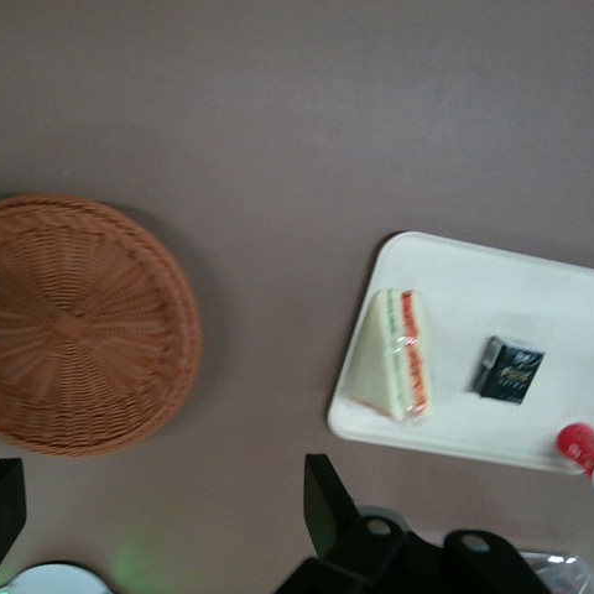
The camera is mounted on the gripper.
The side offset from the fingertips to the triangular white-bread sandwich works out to 18.5 centimetres right.
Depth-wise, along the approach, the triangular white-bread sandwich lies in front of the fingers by 32.8 centimetres.
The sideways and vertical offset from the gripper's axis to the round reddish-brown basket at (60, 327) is 17.3 centimetres left and 3.7 centimetres down.
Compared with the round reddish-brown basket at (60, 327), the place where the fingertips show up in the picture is lower.
